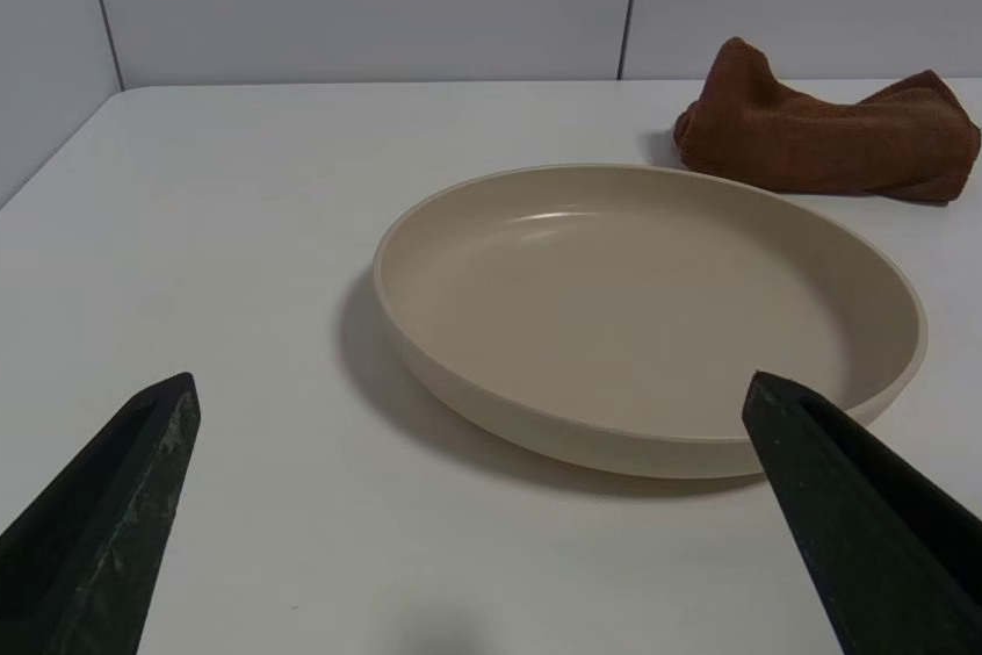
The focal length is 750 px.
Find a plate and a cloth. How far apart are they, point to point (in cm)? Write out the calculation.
Plate: at (648, 302), depth ~ 33.4 cm
Cloth: at (827, 138), depth ~ 40.1 cm
Difference in the image plane ~ 15.4 cm
Depth difference = 40.1 - 33.4 = 6.7 cm
Distance = sqrt(difference in the image plane**2 + depth difference**2) = sqrt(15.4**2 + 6.7**2) = 16.8 cm
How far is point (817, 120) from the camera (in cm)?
40.1
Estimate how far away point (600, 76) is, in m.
0.56
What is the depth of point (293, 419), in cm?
29.1
